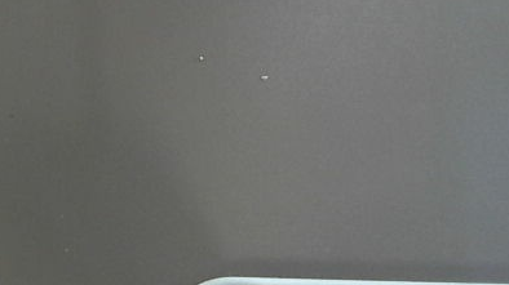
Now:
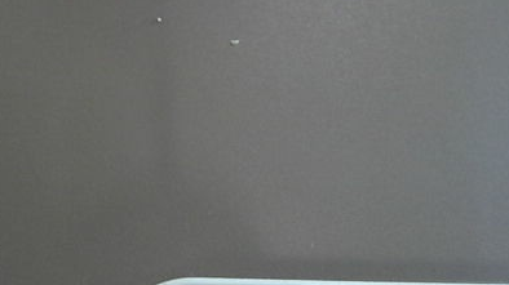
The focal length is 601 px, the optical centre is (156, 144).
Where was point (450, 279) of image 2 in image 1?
[446, 280]
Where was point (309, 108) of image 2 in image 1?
[327, 135]
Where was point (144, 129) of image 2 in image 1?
[187, 153]
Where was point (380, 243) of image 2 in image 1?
[387, 249]
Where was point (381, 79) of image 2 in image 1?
[389, 109]
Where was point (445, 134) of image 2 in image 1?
[442, 157]
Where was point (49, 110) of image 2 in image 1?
[108, 137]
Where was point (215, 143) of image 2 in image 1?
[247, 165]
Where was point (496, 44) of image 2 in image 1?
[487, 78]
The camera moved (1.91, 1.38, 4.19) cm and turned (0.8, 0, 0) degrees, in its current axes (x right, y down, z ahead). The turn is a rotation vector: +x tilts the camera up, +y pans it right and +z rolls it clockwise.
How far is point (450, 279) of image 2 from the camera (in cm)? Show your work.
Same point in image 1: (446, 280)
Lens distortion: small
Without the rotation = (446, 280) rotated by (-0.8, 0, 0) degrees = (447, 289)
Parallax in y = 289 - 279 = 10 px
Pixels from centre = 289 - 144 = 145 px
Depth = (focal length · move down - pixels from centre · move ahead) / parallax = (601 · 1.38 - 145 · 4.19) / 10 = (829.38 - 607.55) / 10 = 221.83 / 10 = 22.2 cm
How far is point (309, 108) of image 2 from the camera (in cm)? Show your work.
Same point in image 1: (327, 135)
Lens distortion: small
Without the rotation = (327, 135) rotated by (-0.8, 0, 0) degrees = (327, 143)
Parallax in y = 143 - 108 = 35 px
Pixels from centre = 143 - 144 = -1 px
Depth = (focal length · move down - pixels from centre · move ahead) / parallax = (601 · 1.38 - (-1) · 4.19) / 35 = (829.38 - (-4.19)) / 35 = 833.57 / 35 = 23.8 cm
